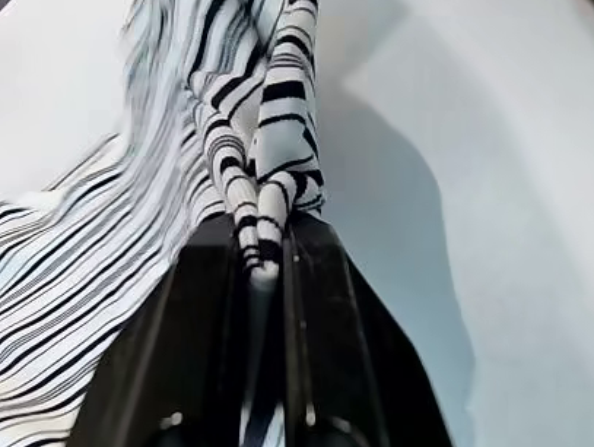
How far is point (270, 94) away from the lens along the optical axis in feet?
0.315

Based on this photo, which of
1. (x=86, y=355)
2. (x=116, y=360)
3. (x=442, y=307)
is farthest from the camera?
(x=86, y=355)

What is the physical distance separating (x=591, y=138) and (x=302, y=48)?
9.1 cm

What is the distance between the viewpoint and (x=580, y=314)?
11.7 centimetres

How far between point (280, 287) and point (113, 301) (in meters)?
0.147

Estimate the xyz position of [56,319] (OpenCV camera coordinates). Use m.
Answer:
(-0.118, 0.047, 0.214)

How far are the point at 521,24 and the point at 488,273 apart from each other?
0.095 m

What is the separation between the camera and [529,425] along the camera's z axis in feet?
0.366

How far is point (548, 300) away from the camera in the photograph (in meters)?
0.121

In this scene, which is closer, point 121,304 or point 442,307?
point 442,307

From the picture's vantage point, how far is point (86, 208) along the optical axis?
0.246m

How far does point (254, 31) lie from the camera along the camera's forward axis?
13.3 centimetres

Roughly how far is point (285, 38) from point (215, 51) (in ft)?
0.130

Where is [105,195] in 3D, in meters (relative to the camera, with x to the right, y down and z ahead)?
(-0.107, -0.016, 0.242)

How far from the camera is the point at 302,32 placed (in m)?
0.111

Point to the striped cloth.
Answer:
[266,180]

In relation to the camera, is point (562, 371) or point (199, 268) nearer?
point (199, 268)

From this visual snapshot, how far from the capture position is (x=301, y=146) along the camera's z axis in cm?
9.2
